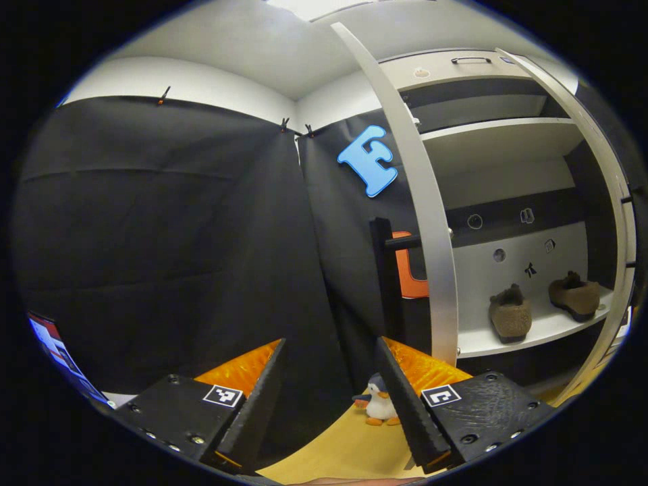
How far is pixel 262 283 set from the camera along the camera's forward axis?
0.70 metres

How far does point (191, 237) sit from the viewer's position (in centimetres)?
53.3

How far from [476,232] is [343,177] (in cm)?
70.5

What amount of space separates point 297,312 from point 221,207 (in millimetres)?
508

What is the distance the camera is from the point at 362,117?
965 millimetres

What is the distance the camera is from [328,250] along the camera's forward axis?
0.98 meters

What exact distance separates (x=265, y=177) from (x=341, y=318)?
78.6cm

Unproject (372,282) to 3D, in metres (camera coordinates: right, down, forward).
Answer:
(0.209, 0.194, 0.896)

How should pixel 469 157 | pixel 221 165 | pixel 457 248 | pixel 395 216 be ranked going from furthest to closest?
pixel 395 216 → pixel 221 165 → pixel 457 248 → pixel 469 157

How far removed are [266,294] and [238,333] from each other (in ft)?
0.59

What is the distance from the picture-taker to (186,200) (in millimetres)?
532

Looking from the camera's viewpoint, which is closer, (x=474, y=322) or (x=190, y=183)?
(x=474, y=322)

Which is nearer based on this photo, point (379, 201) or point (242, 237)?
point (242, 237)

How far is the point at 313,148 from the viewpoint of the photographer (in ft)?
3.41

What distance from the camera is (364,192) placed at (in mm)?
949

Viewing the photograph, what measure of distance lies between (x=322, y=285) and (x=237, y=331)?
0.46 m

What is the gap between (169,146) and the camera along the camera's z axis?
0.47 metres

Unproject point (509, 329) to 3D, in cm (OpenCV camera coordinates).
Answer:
(35.0, 19.0, 26.3)

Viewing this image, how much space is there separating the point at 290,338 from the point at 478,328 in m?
0.62

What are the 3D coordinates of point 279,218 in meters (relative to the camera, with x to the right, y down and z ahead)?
(-0.179, -0.111, 0.838)

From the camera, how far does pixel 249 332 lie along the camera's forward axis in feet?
1.98

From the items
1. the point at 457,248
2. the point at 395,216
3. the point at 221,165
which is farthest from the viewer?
the point at 395,216

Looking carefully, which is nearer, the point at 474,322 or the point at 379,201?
the point at 474,322
